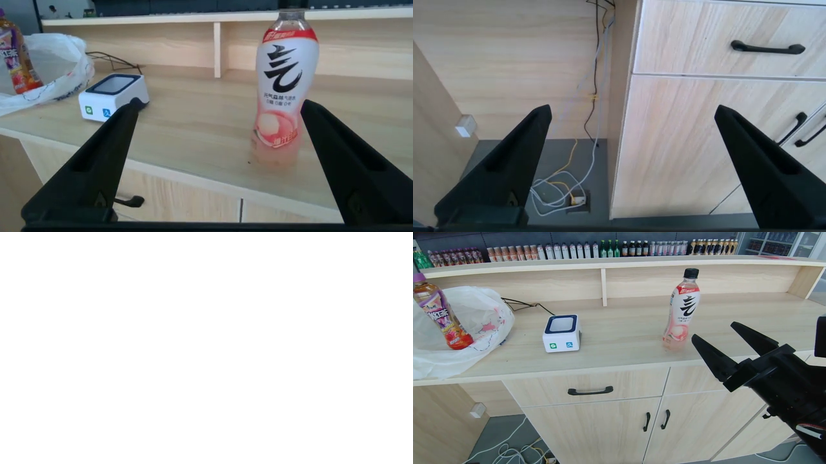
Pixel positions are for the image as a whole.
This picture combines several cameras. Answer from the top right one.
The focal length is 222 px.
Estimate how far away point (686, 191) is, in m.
0.714
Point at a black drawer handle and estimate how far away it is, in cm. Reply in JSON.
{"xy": [768, 48], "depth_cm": 34.5}
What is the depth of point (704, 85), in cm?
39.7
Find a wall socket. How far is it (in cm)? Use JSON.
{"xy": [465, 125], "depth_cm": 107.1}
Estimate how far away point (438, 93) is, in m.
0.952
